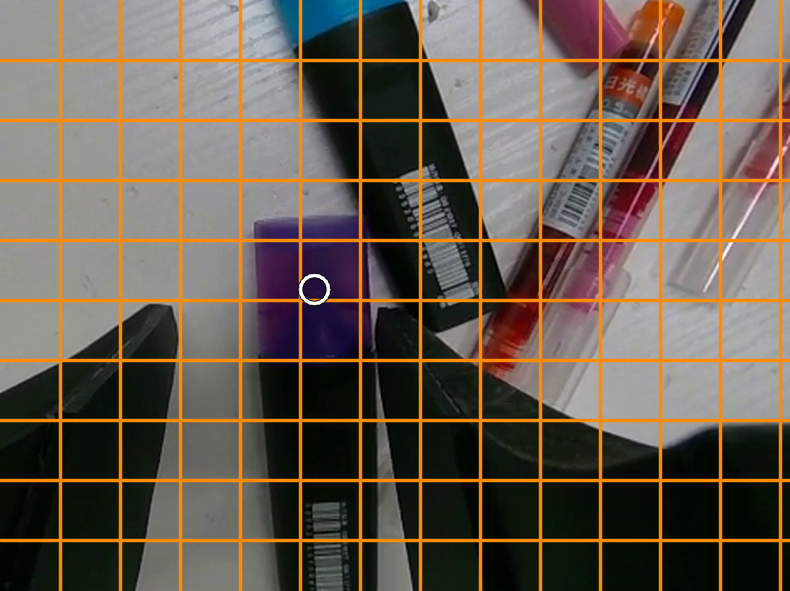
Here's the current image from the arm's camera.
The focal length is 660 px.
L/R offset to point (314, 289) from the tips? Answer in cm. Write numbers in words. right one centimetre
